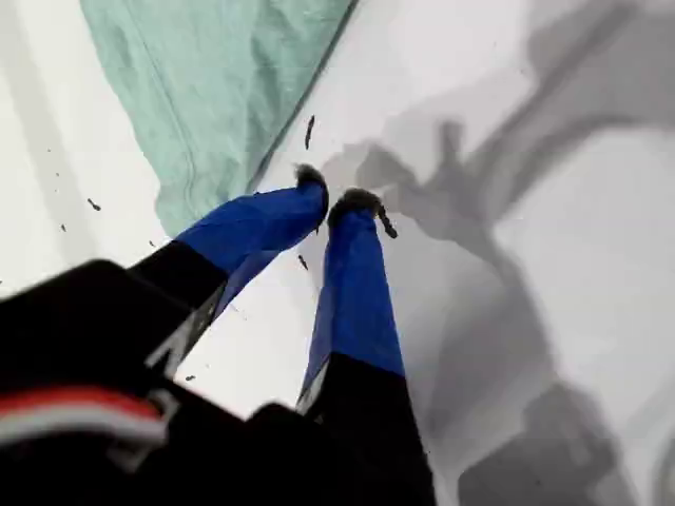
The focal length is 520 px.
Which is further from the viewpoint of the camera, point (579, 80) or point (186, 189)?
point (186, 189)

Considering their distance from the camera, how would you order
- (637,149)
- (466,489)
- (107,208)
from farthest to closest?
(107,208) > (466,489) > (637,149)

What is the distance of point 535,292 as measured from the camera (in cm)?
15.2

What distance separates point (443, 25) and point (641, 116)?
58 mm

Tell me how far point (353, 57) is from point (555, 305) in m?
0.098

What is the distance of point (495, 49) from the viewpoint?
143mm

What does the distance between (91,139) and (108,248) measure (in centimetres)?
5.4

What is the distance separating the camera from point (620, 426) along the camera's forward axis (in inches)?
5.83

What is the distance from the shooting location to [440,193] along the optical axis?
0.161 metres

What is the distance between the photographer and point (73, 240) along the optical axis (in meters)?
0.283

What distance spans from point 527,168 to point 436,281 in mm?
46

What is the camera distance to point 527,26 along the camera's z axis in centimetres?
13.8

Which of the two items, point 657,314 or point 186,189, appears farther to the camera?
point 186,189

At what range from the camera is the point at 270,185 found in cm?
19.9

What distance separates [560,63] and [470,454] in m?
0.125

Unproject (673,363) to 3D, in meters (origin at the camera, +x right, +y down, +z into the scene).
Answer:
(0.089, 0.029, 0.137)

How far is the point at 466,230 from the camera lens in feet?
0.524

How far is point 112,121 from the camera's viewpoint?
24.3cm

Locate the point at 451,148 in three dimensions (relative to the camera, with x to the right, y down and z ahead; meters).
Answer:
(0.035, -0.032, 0.156)

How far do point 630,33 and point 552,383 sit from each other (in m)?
0.097

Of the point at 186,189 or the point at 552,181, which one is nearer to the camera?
the point at 552,181

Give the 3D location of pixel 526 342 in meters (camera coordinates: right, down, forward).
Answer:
(0.058, 0.027, 0.157)

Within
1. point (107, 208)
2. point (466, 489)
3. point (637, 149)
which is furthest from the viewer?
point (107, 208)
